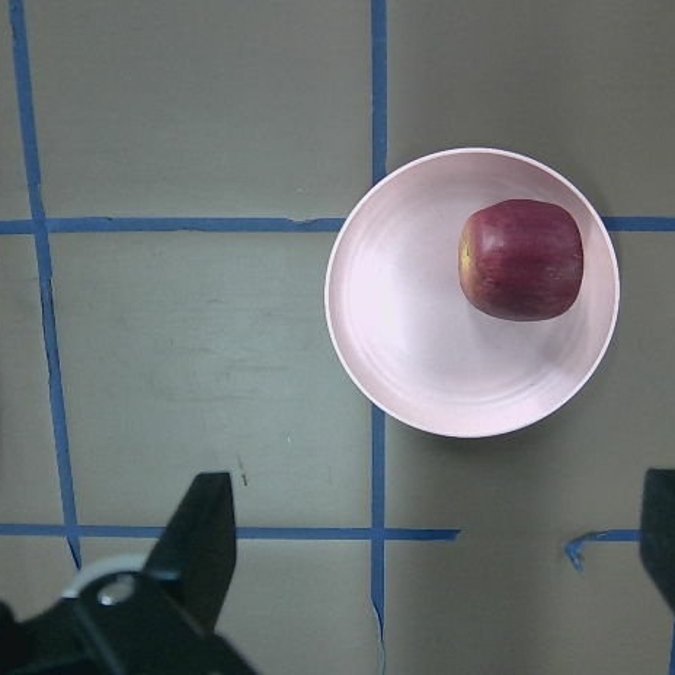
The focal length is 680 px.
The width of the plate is 19.6 cm.
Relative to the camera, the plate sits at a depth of 48.5 cm.
